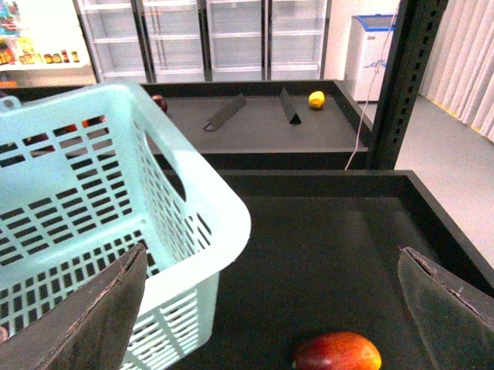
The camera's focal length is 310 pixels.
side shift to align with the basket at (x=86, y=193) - left: 0.21 m
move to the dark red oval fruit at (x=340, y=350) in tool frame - right: 0.11 m, down: 0.31 m, forward: 0.16 m
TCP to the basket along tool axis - 0.26 m
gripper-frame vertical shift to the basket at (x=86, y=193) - down: 0.13 m
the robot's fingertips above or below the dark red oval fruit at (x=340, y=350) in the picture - above
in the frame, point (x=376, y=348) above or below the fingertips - below
